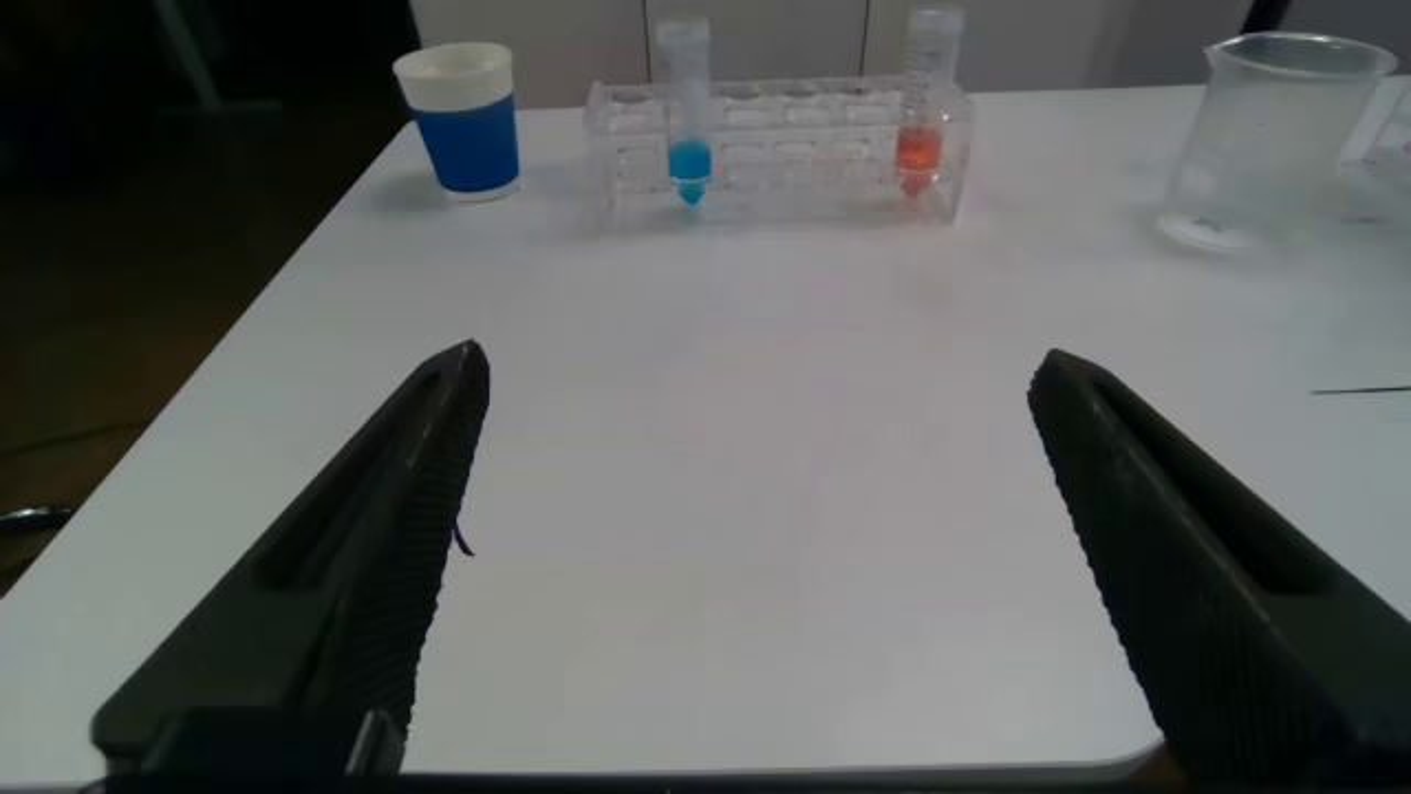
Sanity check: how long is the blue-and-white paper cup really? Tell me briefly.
Approximately 10.6 cm.

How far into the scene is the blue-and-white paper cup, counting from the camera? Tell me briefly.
Looks like 44.9 cm.

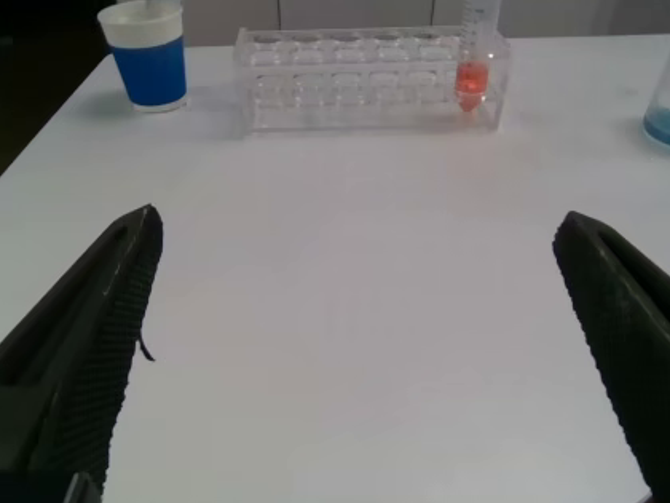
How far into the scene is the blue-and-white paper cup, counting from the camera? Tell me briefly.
Looks like 46.1 cm.

